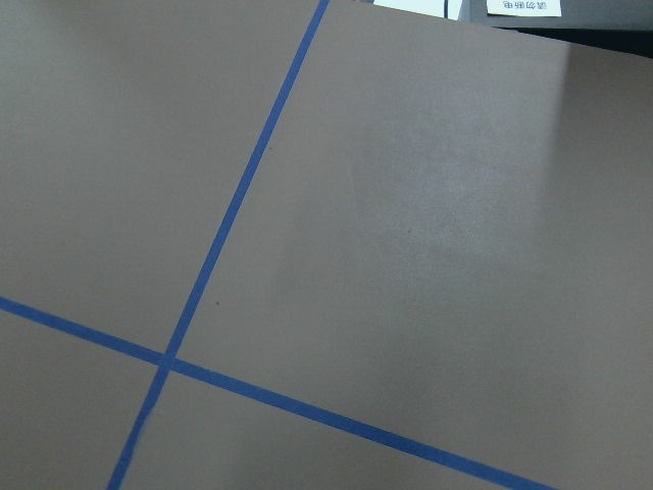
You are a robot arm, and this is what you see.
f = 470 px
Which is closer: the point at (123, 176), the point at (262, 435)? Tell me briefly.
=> The point at (262, 435) is closest.
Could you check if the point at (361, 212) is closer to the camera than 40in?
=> Yep.
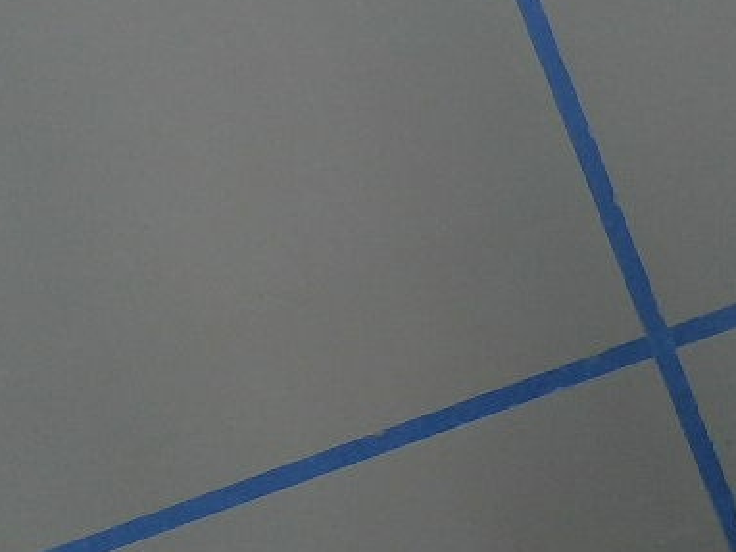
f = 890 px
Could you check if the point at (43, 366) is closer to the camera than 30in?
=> Yep.
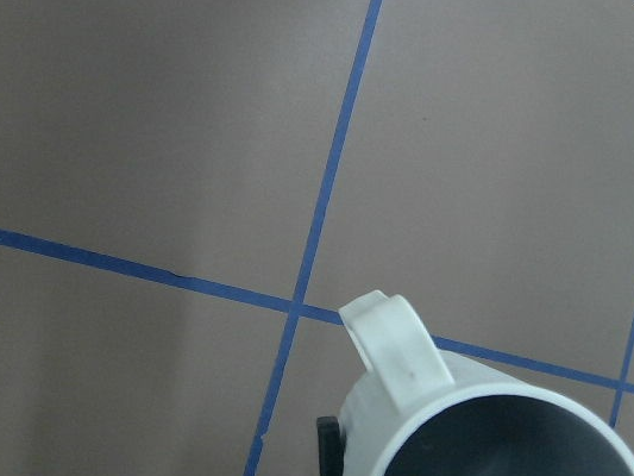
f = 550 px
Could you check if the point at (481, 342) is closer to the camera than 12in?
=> Nope.
